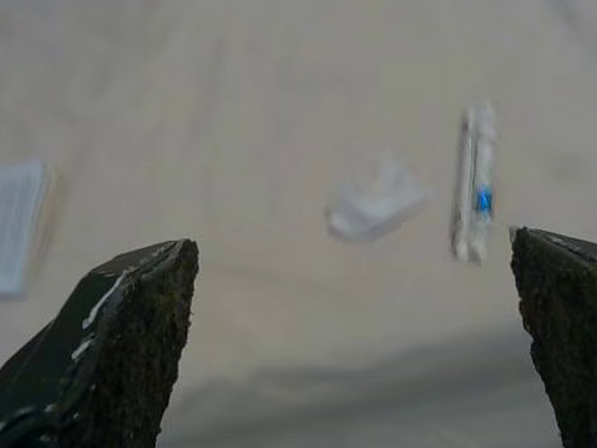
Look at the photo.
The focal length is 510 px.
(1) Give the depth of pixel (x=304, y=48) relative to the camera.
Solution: about 542 millimeters
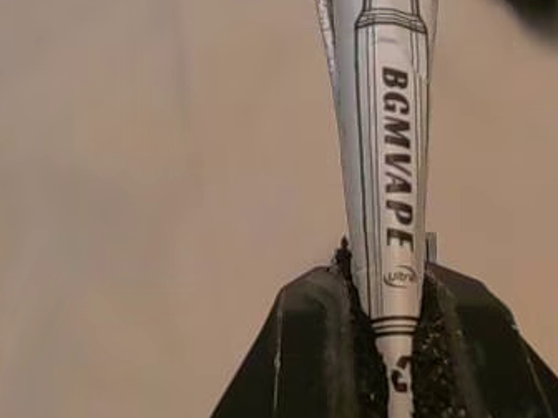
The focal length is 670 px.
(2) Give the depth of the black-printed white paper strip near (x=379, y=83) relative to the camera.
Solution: about 91 millimeters
